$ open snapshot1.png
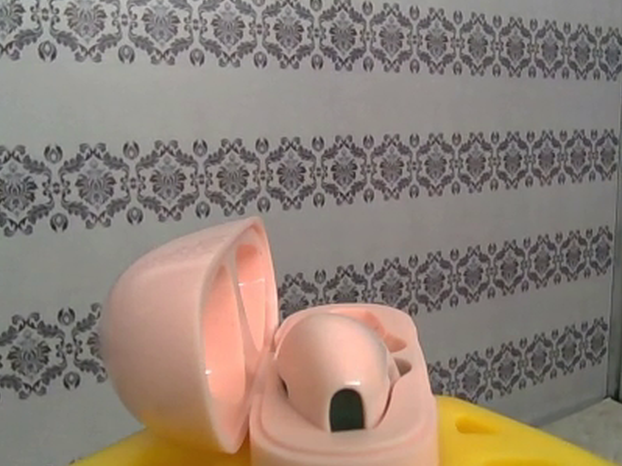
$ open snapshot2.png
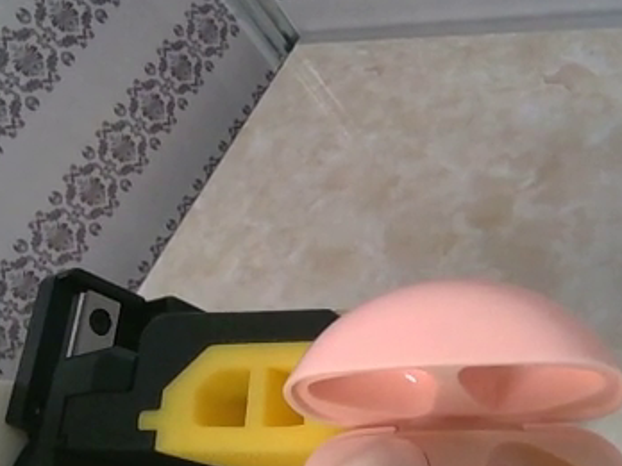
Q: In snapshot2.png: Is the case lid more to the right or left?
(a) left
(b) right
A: (b) right
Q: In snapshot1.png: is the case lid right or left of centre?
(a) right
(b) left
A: (b) left
